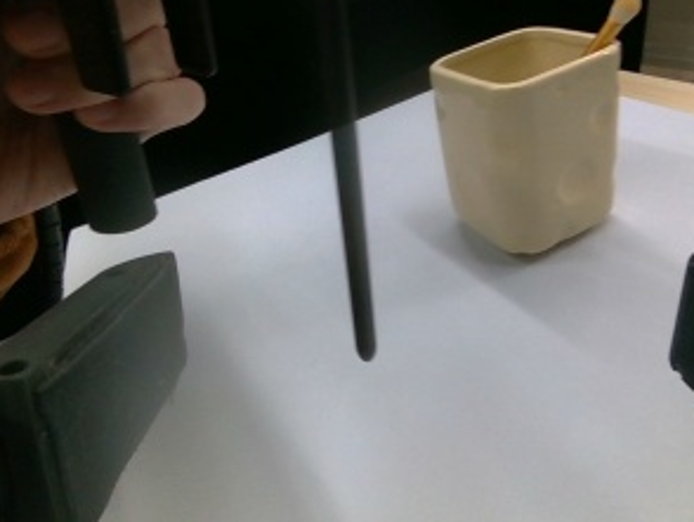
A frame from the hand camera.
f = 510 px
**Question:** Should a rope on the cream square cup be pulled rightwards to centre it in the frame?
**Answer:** No.

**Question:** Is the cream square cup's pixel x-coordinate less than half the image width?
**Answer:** No.

